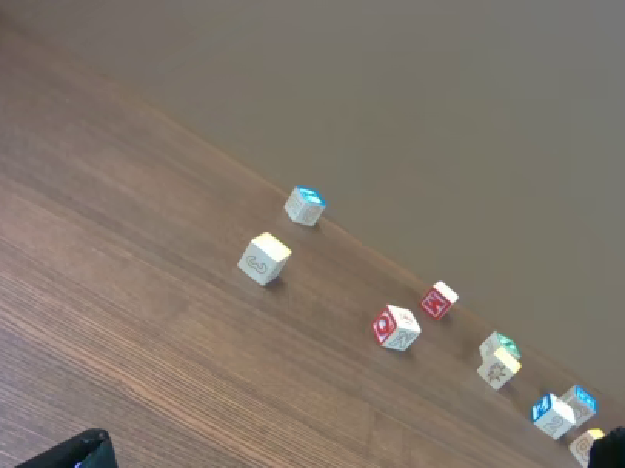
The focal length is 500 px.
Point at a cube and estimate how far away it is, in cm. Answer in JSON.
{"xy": [267, 253], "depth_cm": 42.2}
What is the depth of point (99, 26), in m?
0.554
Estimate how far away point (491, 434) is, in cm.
45.8
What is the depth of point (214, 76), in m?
0.566
